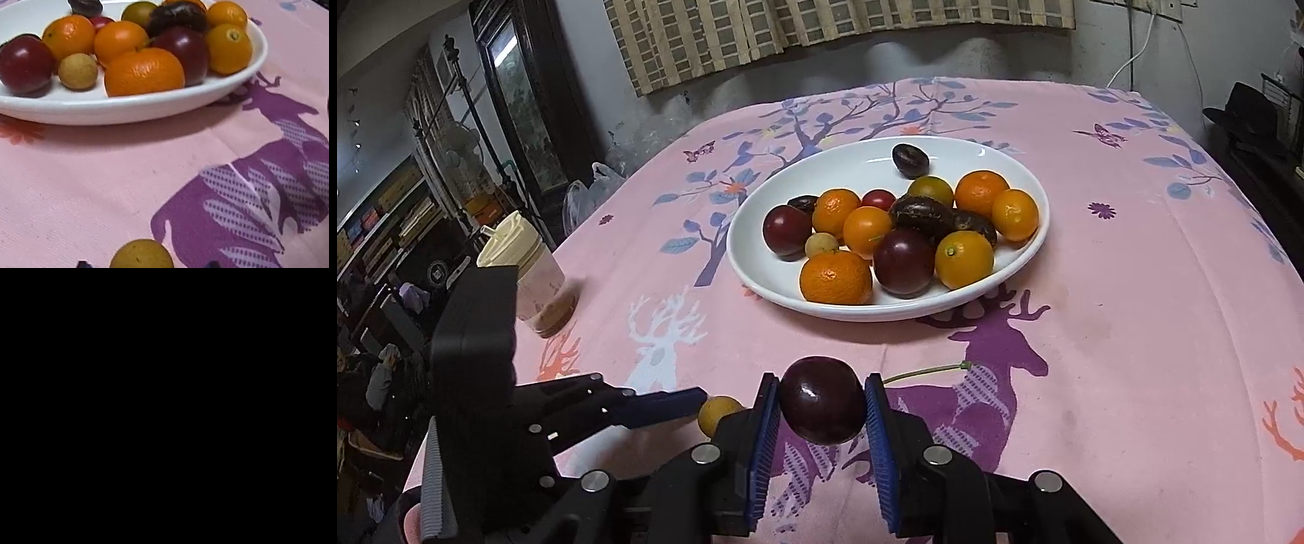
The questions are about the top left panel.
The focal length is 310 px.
### Could you figure out which of the spot at pixel x=48, y=264 and the spot at pixel x=41, y=94 is farther away?
[a] the spot at pixel x=48, y=264
[b] the spot at pixel x=41, y=94
[b]

### Distance of the spot at pixel x=186, y=28 from the lens?
[a] 6 inches
[b] 11 inches
[c] 8 inches
[d] 4 inches
[c]

### What is the Euclidean distance between the spot at pixel x=1, y=74 and the spot at pixel x=188, y=52?
[a] 5 inches
[b] 2 inches
[a]

